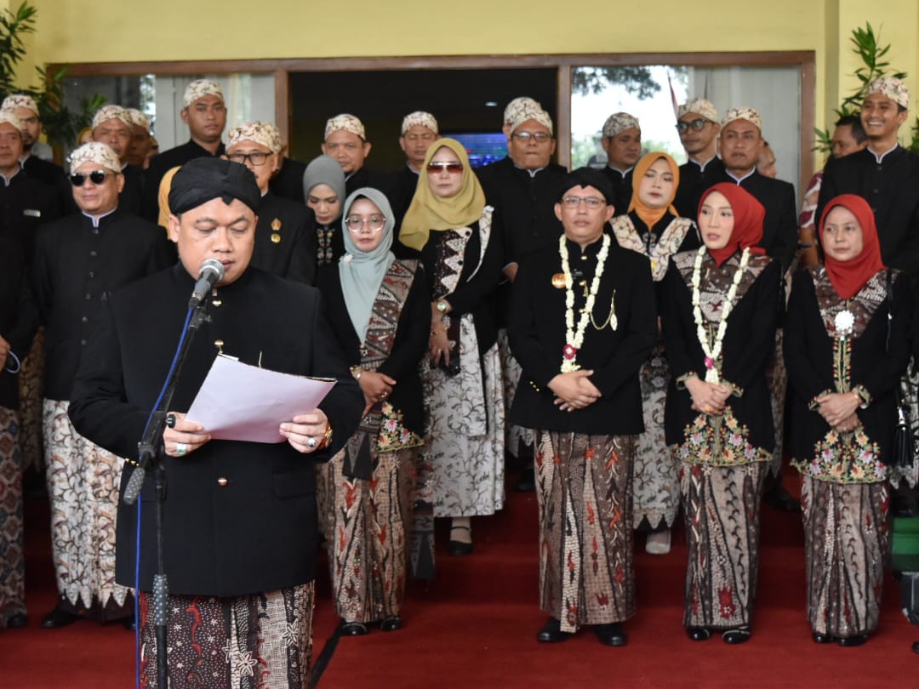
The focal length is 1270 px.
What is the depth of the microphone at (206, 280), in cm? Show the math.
Edge pixels: (212, 259), (197, 307)
Actual size across the line of sight ~ 9.7 cm
Apparent size = sqrt((212 - 197)**2 + (307 - 259)**2) = 50 px
Depth = focal length * actual size / apparent size = 1270 * 9.7 / 50 = 246.4 cm
